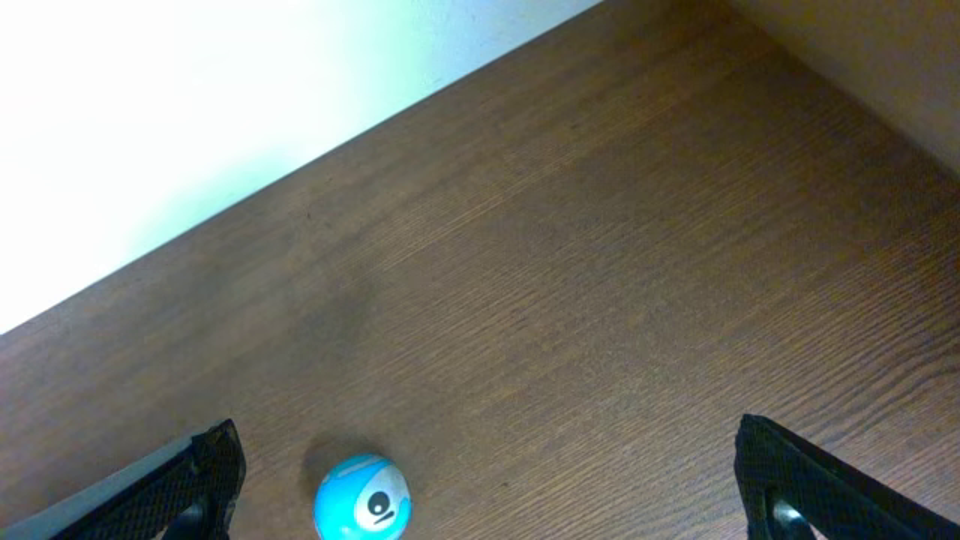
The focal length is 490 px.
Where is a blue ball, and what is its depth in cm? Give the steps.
Position in the image: (365, 504)
Edge pixels: (317, 497), (410, 497)
Size in the image = 410 - 317 = 93 px
Physical size ~ 5.6 cm
Depth = focal length * physical size / size in the image = 490 * 5.6 / 93 = 29.5 cm
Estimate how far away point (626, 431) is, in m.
0.32
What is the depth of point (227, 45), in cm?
35.1
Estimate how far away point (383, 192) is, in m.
0.44
